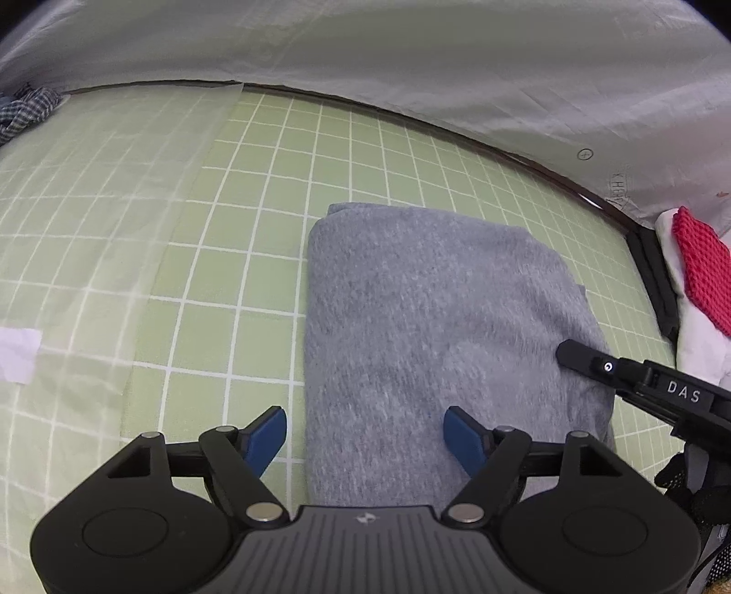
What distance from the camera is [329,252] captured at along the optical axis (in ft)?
0.715

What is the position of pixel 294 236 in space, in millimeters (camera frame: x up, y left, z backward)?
(72, 53, -246)

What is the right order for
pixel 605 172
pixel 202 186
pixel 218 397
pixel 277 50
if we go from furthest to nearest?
pixel 605 172, pixel 277 50, pixel 202 186, pixel 218 397

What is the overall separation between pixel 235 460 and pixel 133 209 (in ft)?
0.777

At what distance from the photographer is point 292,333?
21.0cm

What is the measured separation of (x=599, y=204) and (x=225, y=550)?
694mm

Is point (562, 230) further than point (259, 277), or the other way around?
point (562, 230)

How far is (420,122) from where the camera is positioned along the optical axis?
40.5 cm

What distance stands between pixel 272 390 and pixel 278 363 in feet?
0.057

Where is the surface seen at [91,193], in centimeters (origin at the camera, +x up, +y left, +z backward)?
(11.7, 23.3, -20.2)

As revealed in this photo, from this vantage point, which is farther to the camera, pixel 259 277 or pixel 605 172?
pixel 605 172

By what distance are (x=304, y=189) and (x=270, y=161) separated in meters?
0.048

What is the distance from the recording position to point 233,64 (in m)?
0.286

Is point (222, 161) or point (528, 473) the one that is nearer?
point (528, 473)

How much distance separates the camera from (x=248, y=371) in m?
0.190

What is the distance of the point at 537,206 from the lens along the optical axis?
0.410 meters

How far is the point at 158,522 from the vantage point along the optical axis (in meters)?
0.049

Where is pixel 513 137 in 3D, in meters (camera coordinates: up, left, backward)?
(0.263, -0.202, -0.375)

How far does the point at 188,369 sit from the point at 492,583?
0.186 meters

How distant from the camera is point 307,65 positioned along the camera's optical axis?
303 millimetres

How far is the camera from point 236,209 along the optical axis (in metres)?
0.241

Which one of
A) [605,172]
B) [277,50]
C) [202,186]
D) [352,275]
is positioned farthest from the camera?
[605,172]

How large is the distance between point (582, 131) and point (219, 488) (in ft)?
1.750
